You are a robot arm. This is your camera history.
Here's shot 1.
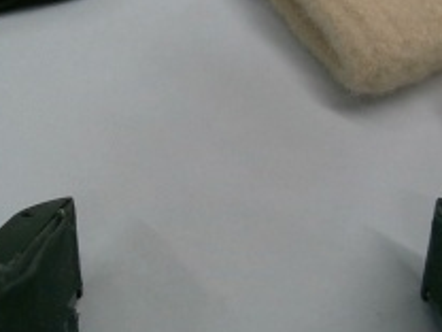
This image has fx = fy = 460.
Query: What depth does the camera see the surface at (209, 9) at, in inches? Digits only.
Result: 6.0
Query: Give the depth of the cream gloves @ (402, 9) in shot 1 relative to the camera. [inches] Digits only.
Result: 5.0
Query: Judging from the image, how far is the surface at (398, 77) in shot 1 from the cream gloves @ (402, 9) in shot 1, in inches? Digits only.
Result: 0.8
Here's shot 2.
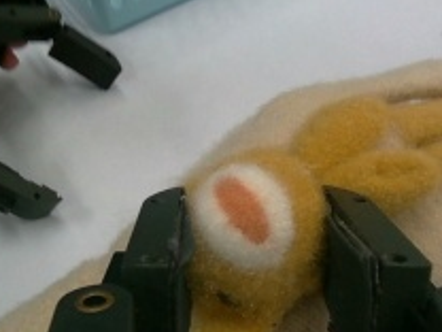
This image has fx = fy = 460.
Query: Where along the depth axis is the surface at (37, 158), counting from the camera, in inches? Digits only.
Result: 10.0
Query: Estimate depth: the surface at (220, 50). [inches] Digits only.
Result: 11.7
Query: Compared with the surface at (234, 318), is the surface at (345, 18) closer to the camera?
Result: Nope.
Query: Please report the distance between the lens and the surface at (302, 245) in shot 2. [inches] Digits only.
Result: 3.5
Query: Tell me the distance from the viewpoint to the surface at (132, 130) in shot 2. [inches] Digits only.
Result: 10.3
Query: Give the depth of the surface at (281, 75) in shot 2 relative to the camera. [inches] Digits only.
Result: 10.9
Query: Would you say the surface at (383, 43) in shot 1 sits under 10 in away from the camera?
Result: Yep.
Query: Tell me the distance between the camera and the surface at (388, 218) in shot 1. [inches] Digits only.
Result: 4.4
